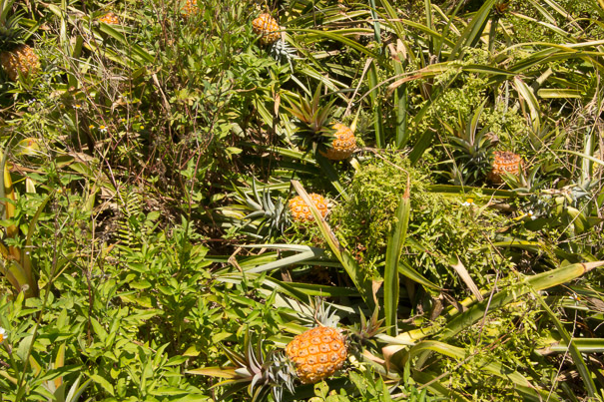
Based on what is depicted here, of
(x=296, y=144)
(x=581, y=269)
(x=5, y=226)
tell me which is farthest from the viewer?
(x=296, y=144)

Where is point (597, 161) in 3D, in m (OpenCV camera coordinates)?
(1.12, -0.15, 1.77)

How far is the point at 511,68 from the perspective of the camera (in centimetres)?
259

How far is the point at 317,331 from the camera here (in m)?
1.70

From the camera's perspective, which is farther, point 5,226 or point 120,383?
point 5,226

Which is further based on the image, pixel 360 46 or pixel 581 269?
pixel 360 46

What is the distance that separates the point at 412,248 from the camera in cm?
195

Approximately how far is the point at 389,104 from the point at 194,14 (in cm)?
117

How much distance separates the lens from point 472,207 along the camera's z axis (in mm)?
2049

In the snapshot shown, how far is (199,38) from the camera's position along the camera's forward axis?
93.3 inches

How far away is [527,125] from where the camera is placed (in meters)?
2.58

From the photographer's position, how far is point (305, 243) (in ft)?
7.06

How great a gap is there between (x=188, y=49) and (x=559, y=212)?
76.8 inches

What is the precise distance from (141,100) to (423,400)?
2073mm

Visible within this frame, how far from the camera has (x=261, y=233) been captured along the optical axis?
2309 mm

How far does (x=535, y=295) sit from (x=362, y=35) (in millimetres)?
1990

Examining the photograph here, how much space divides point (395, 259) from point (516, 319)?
58 centimetres

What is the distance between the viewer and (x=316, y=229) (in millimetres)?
2045

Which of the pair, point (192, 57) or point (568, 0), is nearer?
point (192, 57)

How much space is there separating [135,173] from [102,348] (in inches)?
42.5

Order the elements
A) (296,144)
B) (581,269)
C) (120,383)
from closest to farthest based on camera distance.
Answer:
1. (120,383)
2. (581,269)
3. (296,144)

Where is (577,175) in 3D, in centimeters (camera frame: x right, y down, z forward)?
(134, -13, 228)

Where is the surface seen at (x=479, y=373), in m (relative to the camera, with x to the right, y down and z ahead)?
(0.64, 0.62, 1.70)
